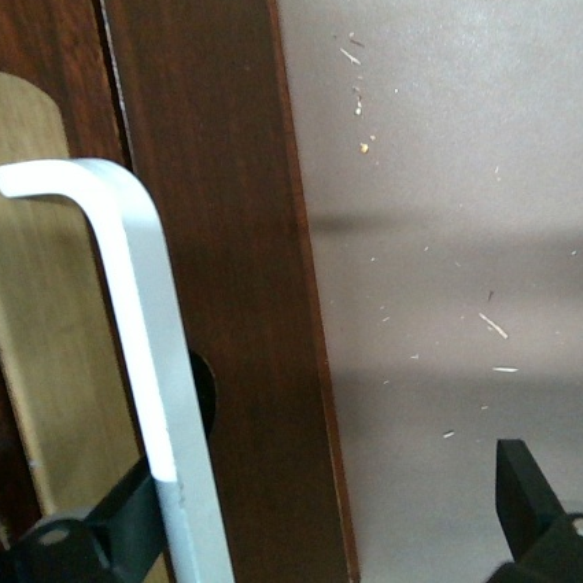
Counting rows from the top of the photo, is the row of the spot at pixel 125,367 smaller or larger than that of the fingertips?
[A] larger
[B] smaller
[B]
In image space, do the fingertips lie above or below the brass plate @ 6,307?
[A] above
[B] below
[B]
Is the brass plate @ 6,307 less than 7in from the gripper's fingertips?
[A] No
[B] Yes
[B]
